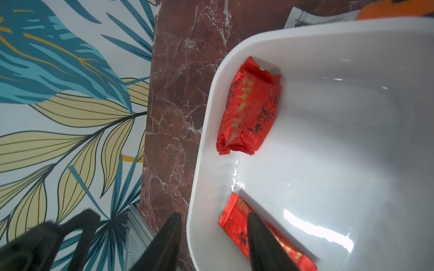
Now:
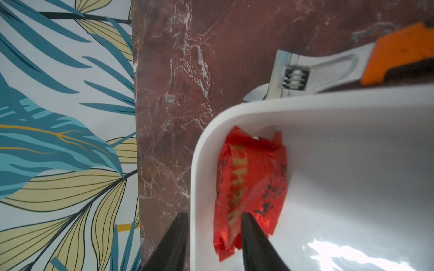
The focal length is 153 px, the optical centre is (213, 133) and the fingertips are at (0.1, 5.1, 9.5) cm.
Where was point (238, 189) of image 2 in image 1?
[243, 102]
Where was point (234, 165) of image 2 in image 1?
[243, 84]
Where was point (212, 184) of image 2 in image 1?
[223, 102]
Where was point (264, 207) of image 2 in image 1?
[256, 127]
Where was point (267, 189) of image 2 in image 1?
[262, 112]
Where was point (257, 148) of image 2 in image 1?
[261, 78]
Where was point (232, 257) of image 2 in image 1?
[228, 156]
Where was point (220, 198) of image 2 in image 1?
[229, 108]
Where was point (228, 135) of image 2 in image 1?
[242, 64]
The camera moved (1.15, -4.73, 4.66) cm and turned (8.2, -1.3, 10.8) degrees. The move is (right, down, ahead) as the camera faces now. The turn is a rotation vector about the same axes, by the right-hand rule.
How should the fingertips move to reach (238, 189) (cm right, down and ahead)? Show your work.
Same point in image 1: (243, 102)
Lens distortion: small
With the camera's turn undone = (243, 102) rotated by (-8.2, 1.3, -10.8) degrees = (242, 119)
Parallax in y = 119 - 189 = -70 px
Pixels from centre = 119 - 133 = -14 px
Depth = (focal length * move down - pixels from centre * move ahead) / parallax = (153 * (-4.73) - (-14) * 4.66) / (-70) = (-723.69 - (-65.24)) / (-70) = -658.45 / (-70) = 9.4 cm
Right of the camera: about 1.6 cm
Down from the camera: about 3.2 cm
From the fingertips = (right, down, depth) - fingertips = (1.6, 3.2, 9.4) - (0.1, 5.1, 9.5) = (1.5, -1.9, -0.1) cm
Would closing now pinch that exact spot? maybe
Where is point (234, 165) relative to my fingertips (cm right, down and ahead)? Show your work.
Same point in image 1: (243, 84)
Lens distortion: small, but non-square pixels can throw off triangulation
Estimated depth: about 10.1 cm
Right of the camera = (x - centre x) * depth / focal length = (234 - 213) * 10.1 / 153 = 1.4 cm
Down from the camera = (y - centre y) * depth / focal length = (165 - 133) * 10.1 / 153 = 2.1 cm
From the fingertips = (right, down, depth) - fingertips = (1.4, 2.1, 10.1) - (0.1, 5.1, 9.5) = (1.3, -3.0, 0.6) cm
Would closing now pinch that exact spot? no
